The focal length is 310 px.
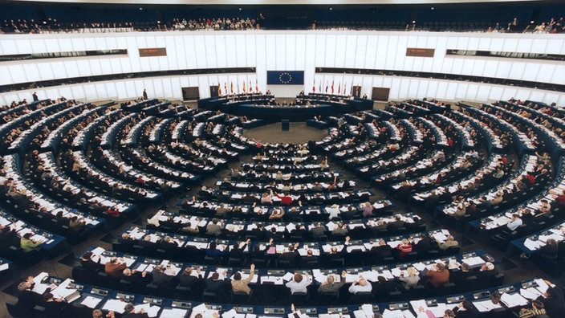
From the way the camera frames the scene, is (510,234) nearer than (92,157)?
Yes

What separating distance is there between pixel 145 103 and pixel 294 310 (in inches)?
1152

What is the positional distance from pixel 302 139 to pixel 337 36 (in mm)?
17263

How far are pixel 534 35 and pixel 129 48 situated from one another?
40695 millimetres

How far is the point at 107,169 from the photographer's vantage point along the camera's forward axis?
56.8 feet

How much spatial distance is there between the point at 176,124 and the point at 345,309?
21.8 m

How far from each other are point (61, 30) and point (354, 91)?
32407 millimetres

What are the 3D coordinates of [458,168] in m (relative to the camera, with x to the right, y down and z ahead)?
(9.67, 0.51, 16.84)

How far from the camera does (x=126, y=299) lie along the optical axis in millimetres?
8469

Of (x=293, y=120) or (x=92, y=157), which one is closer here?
(x=92, y=157)

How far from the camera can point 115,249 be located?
37.4 ft

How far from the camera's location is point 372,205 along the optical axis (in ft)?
44.9

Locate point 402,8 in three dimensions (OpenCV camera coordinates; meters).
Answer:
(13.86, -17.39, 35.44)

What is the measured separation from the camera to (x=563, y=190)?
1275 cm

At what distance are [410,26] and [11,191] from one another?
39606 millimetres

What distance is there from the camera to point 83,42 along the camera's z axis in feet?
104

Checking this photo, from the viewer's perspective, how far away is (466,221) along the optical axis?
1310 centimetres

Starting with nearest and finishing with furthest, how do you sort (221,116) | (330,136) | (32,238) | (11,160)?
(32,238) → (11,160) → (330,136) → (221,116)

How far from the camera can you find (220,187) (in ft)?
52.1

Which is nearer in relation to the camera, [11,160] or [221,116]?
[11,160]

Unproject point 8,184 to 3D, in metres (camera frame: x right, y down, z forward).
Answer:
(-12.27, 1.13, 13.73)

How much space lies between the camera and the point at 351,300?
29.8 ft

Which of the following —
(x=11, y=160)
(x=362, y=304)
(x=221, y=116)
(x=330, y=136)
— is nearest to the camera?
(x=362, y=304)
